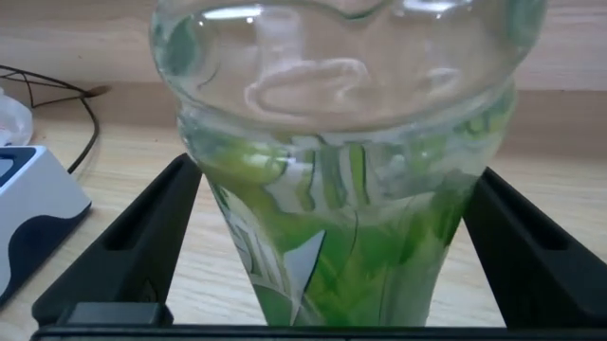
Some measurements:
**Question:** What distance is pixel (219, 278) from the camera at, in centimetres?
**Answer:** Around 21.0 cm.

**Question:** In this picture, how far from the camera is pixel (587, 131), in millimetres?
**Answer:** Looks like 285 mm.

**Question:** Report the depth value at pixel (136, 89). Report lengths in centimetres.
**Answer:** Around 50.7 cm.

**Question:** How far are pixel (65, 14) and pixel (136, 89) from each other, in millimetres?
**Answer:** roughly 148 mm

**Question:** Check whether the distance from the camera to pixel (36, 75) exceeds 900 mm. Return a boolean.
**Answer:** false

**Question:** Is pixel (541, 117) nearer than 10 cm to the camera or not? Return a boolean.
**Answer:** false

